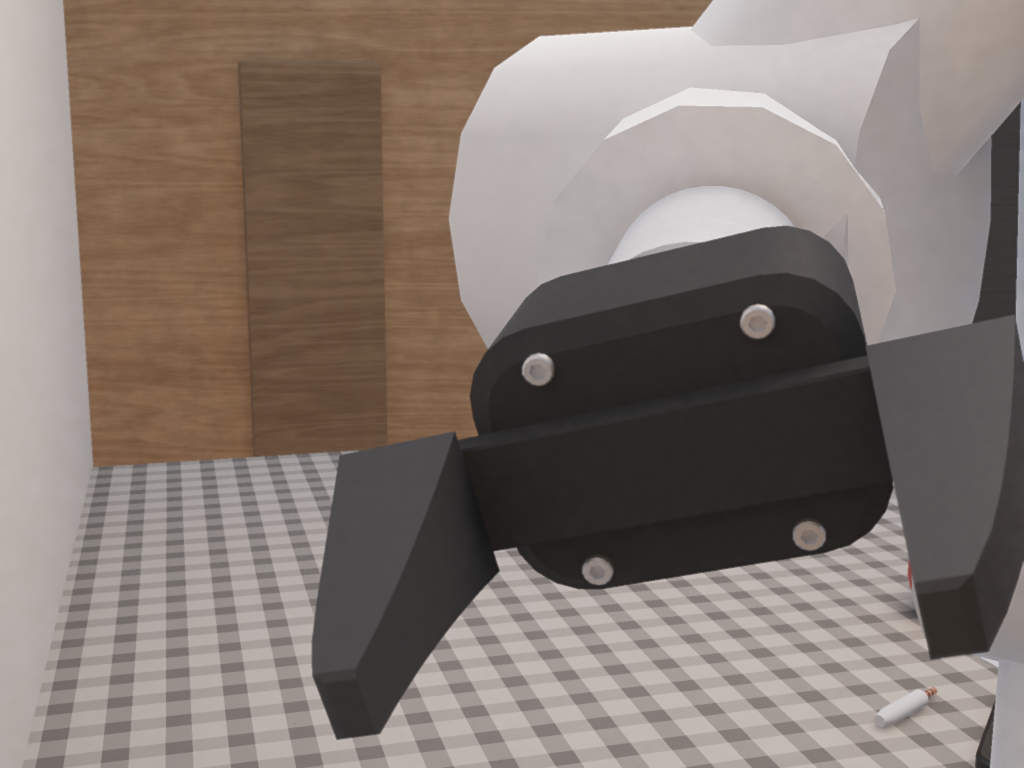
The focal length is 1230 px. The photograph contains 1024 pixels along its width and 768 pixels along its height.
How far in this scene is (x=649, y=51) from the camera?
0.33 metres

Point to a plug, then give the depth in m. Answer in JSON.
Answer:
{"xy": [903, 707], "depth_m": 0.598}

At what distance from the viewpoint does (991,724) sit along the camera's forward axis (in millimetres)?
576

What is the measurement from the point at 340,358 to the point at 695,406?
289.9 cm

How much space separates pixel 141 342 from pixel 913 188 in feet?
9.71

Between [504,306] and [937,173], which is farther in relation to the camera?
[504,306]

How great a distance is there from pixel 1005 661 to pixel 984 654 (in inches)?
0.40

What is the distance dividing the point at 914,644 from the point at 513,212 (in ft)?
1.54

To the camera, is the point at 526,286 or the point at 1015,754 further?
the point at 1015,754

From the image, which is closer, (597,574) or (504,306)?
(597,574)

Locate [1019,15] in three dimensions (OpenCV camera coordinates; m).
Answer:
(0.122, -0.089, 0.296)

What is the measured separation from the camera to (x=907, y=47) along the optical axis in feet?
0.95

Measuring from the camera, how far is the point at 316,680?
143 millimetres

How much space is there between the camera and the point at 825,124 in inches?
10.96

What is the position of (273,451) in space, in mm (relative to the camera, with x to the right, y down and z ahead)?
(-591, 167, 3042)

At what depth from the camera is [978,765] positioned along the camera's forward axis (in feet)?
1.79

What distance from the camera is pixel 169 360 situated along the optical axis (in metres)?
3.09

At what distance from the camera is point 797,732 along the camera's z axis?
58.8 centimetres
